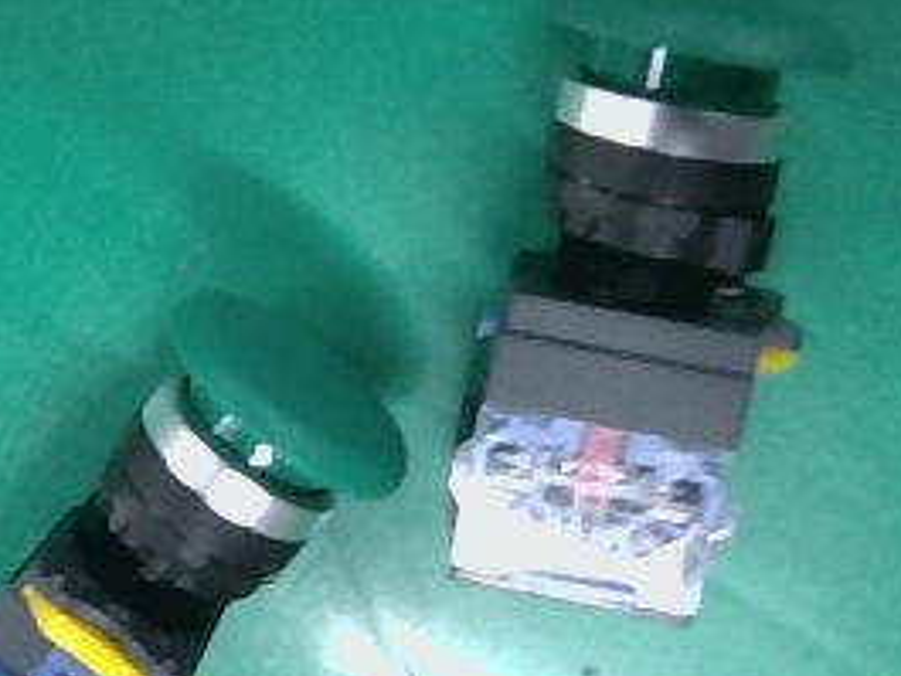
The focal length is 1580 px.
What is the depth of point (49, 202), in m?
0.23
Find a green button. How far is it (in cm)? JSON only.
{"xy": [280, 395], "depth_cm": 20.4}
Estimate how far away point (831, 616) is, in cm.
23.2
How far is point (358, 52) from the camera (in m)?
0.22
